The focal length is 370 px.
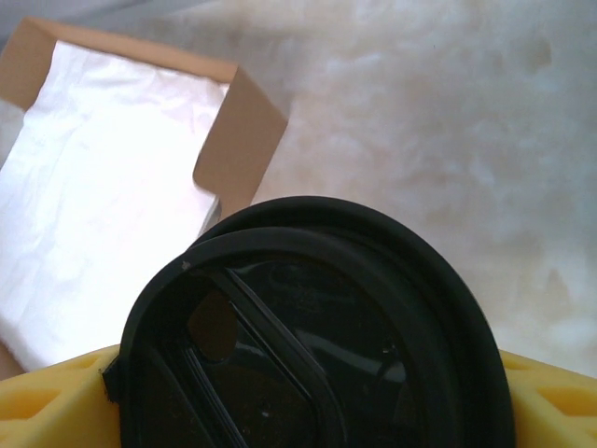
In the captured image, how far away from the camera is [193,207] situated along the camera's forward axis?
0.20 meters

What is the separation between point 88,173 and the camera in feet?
0.77

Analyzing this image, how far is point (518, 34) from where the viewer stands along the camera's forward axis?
0.603ft

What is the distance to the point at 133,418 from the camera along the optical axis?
8.3 centimetres

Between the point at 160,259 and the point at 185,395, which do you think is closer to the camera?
the point at 185,395

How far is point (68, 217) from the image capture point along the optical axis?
0.769 ft

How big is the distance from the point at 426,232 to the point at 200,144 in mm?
129

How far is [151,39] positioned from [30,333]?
0.762 feet

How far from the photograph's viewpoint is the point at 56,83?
0.886 ft

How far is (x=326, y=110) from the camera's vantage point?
21.7cm

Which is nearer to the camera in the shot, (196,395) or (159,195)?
(196,395)

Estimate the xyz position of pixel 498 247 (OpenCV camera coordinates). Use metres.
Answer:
(0.092, 0.009, 0.168)

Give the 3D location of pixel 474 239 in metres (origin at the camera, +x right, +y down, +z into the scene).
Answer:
(0.083, 0.005, 0.173)

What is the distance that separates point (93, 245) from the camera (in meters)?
0.22

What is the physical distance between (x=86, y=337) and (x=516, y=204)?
237mm

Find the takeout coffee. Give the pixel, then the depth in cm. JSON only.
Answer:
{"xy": [317, 345], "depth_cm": 7.3}

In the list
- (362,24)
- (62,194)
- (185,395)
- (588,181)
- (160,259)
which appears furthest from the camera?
(62,194)

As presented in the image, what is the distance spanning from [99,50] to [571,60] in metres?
0.29
